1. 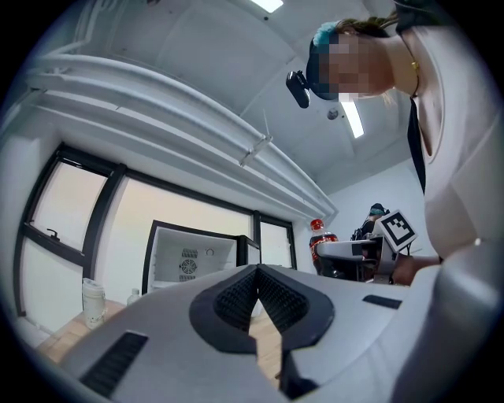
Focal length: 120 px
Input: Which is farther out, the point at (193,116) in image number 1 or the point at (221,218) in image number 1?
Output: the point at (221,218) in image number 1
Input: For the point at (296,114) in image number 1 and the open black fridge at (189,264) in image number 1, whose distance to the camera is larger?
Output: the point at (296,114) in image number 1
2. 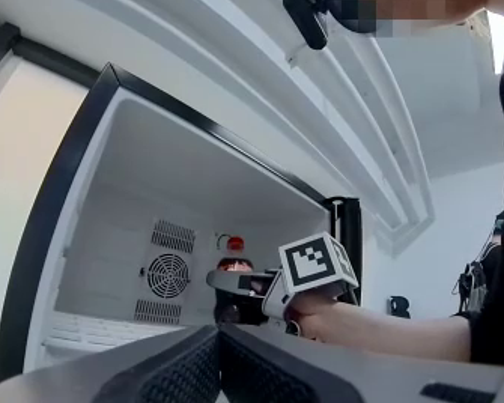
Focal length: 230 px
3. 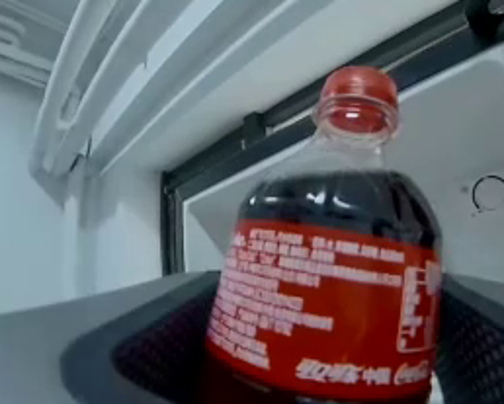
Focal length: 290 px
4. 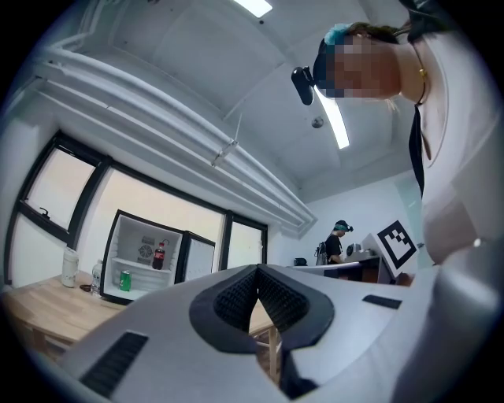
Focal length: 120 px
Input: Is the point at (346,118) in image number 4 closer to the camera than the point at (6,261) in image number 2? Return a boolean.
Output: false
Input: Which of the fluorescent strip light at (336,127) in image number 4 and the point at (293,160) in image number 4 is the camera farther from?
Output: the point at (293,160) in image number 4
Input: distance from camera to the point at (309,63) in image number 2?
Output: ~0.9 metres
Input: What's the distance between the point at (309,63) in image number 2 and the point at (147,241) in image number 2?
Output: ~1.0 metres
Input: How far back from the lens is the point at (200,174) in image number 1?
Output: ~1.0 metres
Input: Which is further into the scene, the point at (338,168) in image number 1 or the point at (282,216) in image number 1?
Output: the point at (338,168) in image number 1
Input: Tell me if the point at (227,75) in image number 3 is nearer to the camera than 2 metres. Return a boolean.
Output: true
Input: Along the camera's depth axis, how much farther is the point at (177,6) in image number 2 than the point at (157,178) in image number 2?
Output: ~0.4 metres
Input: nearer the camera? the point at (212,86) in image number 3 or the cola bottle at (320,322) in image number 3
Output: the cola bottle at (320,322) in image number 3
